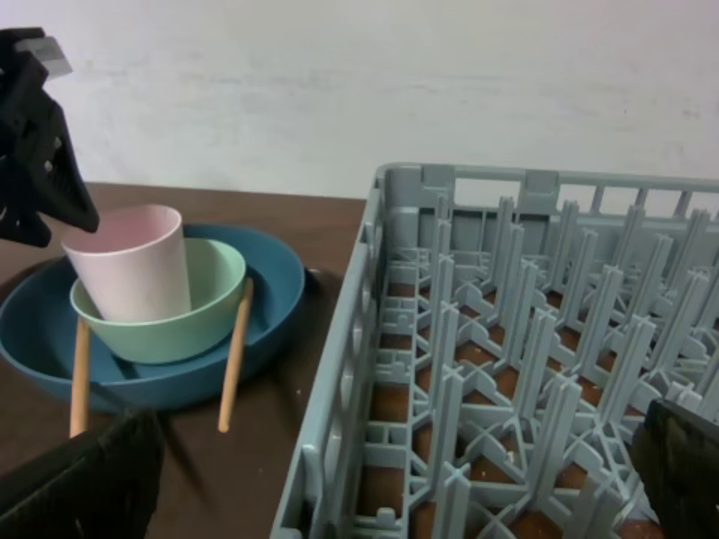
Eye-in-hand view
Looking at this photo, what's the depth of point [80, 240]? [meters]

0.331 m

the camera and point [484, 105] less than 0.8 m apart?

yep

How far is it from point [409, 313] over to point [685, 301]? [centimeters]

19.5 cm

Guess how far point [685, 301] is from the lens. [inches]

11.8 in

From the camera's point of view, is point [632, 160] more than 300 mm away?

yep

